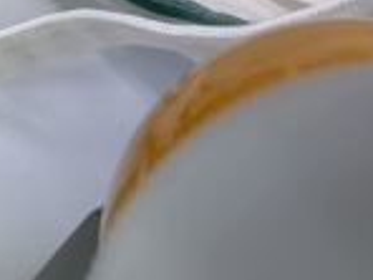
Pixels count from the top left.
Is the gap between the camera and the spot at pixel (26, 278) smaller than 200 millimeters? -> Nope.
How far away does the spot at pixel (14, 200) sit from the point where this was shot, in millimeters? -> It's roughly 272 millimeters from the lens.
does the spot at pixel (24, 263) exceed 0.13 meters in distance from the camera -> Yep.
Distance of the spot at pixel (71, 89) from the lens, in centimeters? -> I'd estimate 26.8 centimeters.
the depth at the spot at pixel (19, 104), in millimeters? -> Its depth is about 273 millimeters.
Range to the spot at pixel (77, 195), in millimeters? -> The spot at pixel (77, 195) sits about 265 millimeters away.
